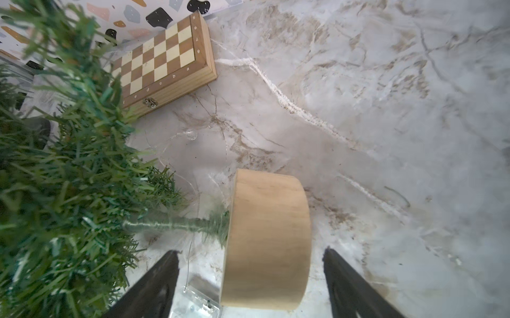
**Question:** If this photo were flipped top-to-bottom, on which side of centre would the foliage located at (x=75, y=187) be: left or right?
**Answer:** left

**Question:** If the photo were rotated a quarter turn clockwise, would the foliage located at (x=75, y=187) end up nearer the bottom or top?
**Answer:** top

